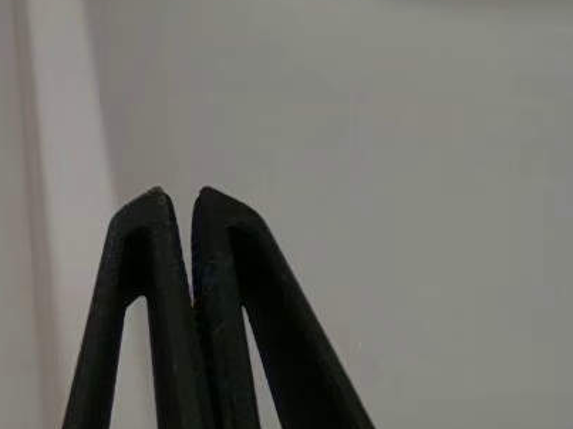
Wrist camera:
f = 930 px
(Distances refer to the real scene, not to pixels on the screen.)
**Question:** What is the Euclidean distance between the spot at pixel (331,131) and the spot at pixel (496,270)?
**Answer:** It's about 8.7 cm.

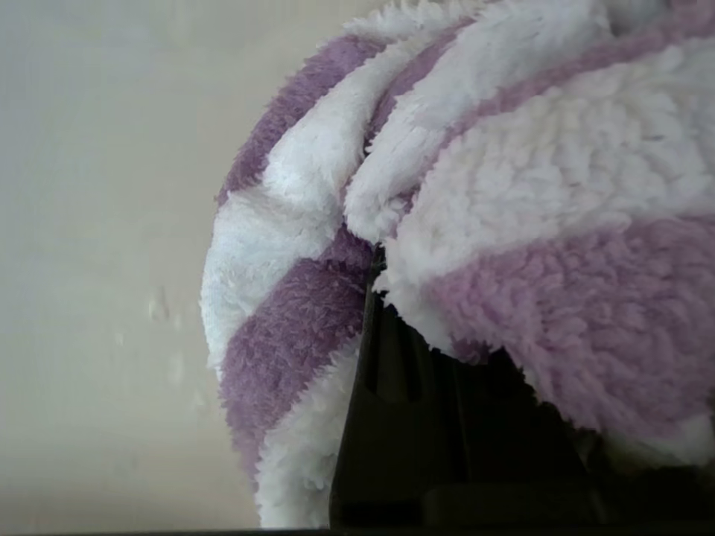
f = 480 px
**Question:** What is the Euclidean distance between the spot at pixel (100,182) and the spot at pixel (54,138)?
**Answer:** It's about 1.7 cm.

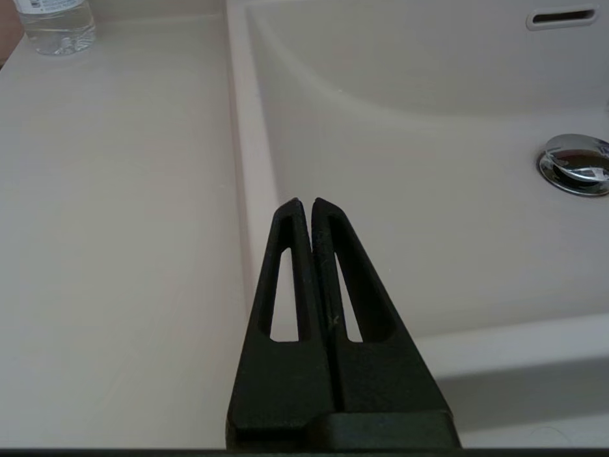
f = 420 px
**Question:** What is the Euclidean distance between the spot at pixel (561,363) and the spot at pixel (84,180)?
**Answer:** It's about 30.3 cm.

